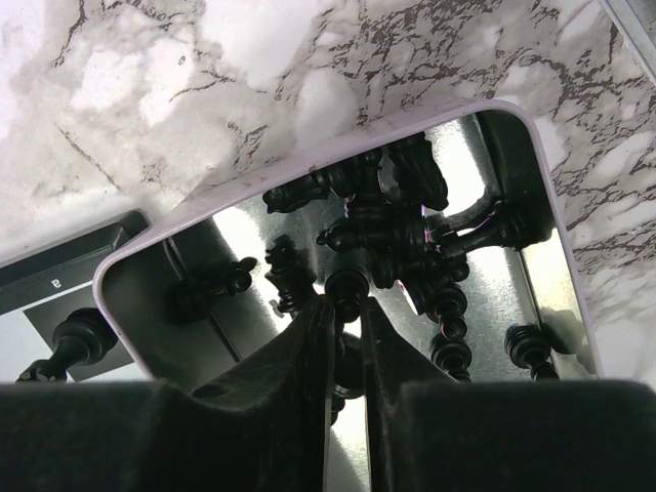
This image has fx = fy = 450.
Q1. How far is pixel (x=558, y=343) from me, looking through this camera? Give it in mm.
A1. 156 millimetres

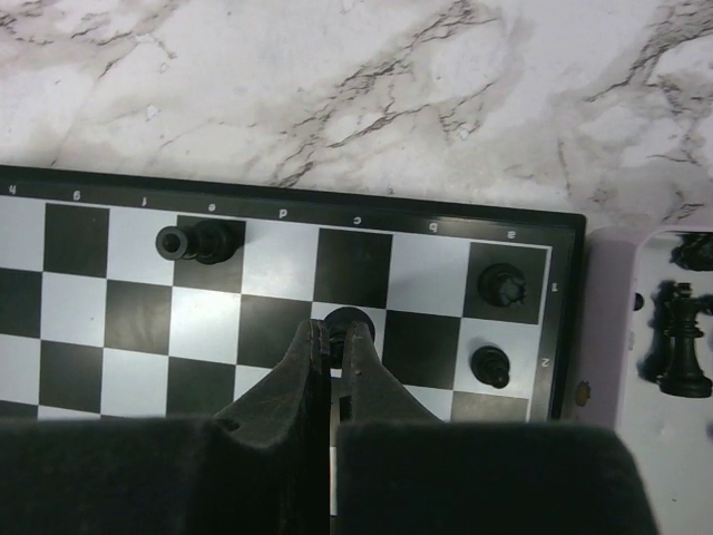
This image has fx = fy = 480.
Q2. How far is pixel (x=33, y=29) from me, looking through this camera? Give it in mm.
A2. 230 millimetres

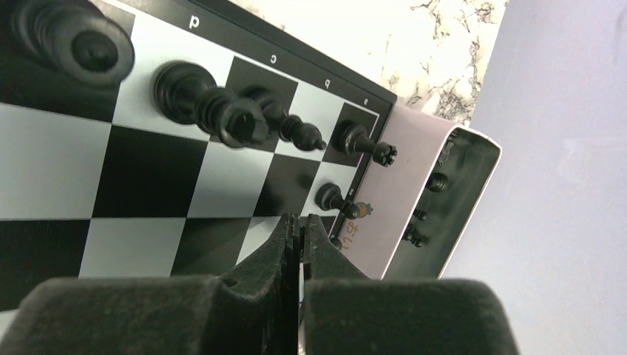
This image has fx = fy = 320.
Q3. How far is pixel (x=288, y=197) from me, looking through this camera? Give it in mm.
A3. 159 millimetres

